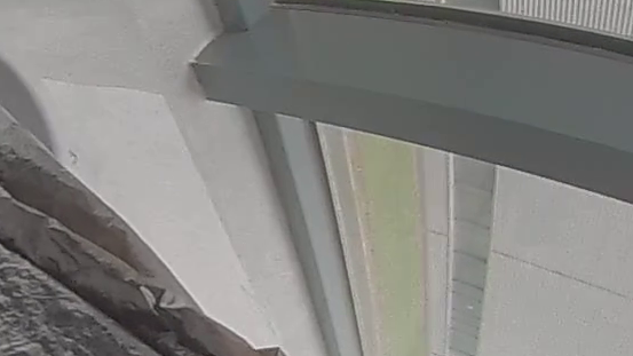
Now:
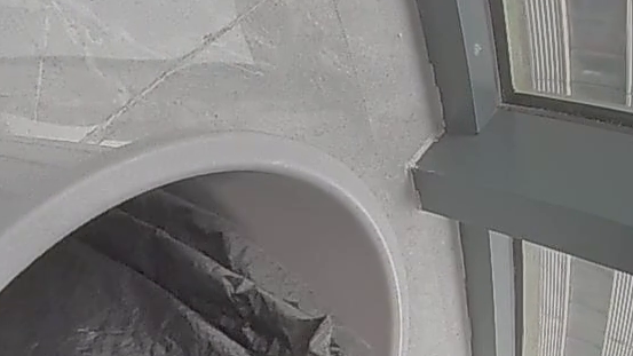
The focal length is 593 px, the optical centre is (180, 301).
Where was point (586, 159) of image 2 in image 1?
[337, 41]
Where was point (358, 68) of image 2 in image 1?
out of view
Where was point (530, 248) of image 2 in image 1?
[327, 129]
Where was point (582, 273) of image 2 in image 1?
[372, 151]
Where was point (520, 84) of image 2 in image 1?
out of view
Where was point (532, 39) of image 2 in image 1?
out of view
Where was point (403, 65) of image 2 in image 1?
out of view
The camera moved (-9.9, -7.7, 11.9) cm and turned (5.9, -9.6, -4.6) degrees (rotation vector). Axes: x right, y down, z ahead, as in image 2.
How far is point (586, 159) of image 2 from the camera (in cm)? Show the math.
Match in image 1: (337, 41)
Lens distortion: too large to triangulate
Estimated depth ~ 53.2 cm
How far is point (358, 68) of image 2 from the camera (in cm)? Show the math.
Match in image 1: out of view, so can't triangulate
Estimated depth ~ 52.8 cm
